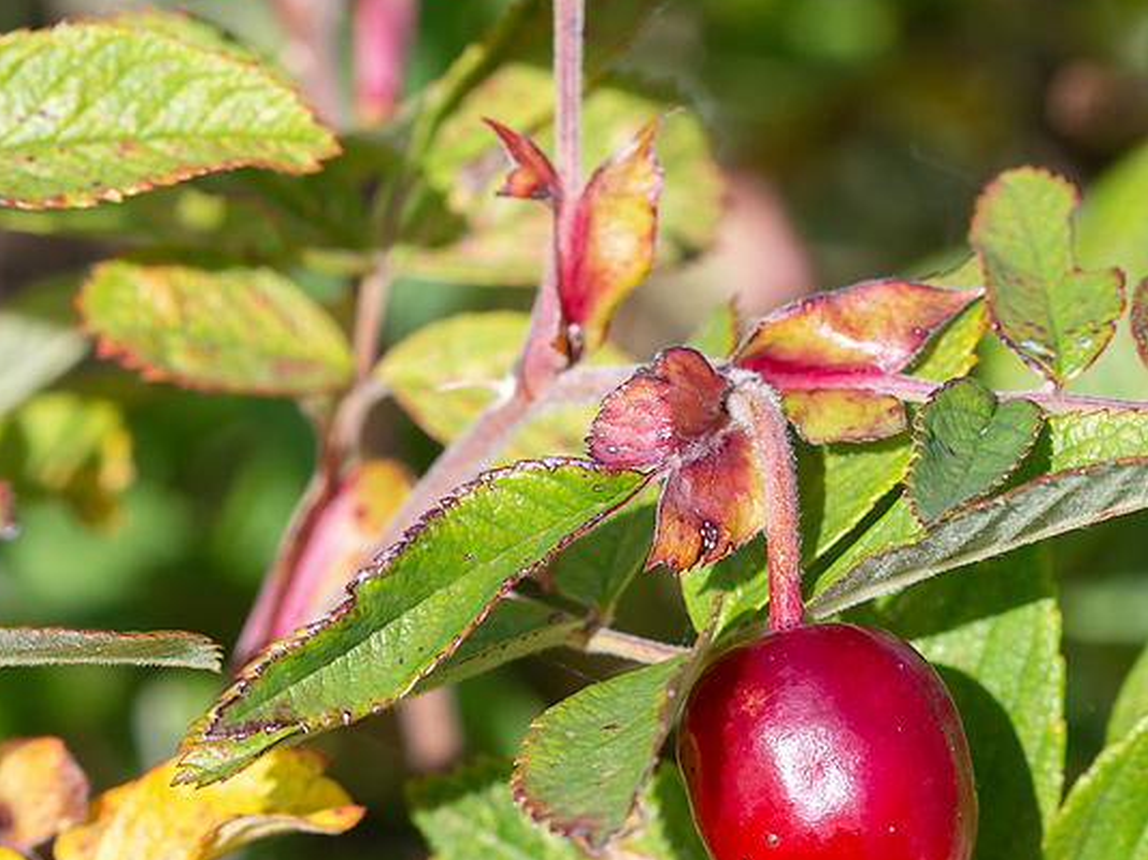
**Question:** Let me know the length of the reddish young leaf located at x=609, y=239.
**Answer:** 13 mm or so.

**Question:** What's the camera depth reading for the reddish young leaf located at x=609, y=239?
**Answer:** I'd estimate 177 mm.

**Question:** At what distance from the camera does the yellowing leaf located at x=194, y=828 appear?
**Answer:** The yellowing leaf located at x=194, y=828 sits about 177 mm away.

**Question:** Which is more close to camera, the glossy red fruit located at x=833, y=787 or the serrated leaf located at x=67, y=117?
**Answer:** That would be the glossy red fruit.

